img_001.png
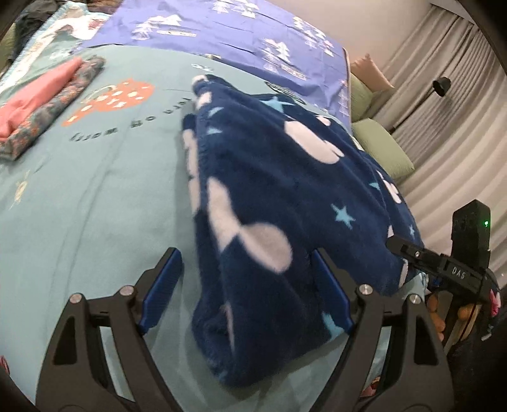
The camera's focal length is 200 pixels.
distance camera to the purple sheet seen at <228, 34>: 25.3 inches
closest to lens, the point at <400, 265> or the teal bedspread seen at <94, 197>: the teal bedspread seen at <94, 197>
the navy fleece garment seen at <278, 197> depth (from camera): 4.6 inches
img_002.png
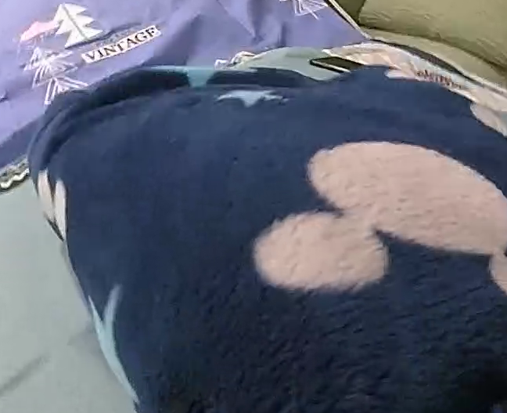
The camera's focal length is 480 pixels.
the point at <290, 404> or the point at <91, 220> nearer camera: the point at <290, 404>
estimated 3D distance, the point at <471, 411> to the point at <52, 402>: 7.8 inches
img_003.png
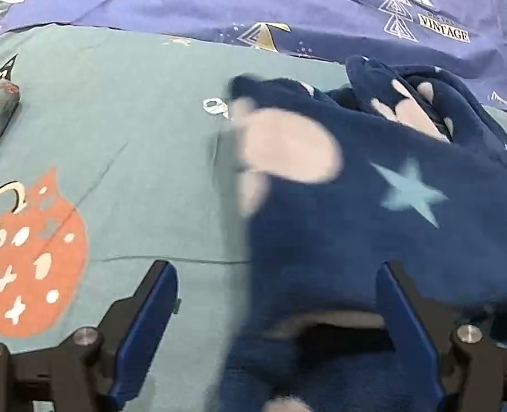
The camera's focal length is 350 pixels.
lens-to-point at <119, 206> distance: 7.9 inches
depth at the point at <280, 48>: 19.7 inches
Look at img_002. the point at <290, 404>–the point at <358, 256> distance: 1.6 inches
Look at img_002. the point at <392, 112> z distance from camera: 7.6 inches
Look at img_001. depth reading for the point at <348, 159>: 8.0 inches
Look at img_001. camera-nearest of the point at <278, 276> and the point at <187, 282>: the point at <278, 276>
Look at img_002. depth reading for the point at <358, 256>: 4.6 inches
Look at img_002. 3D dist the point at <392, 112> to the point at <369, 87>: 1.5 inches
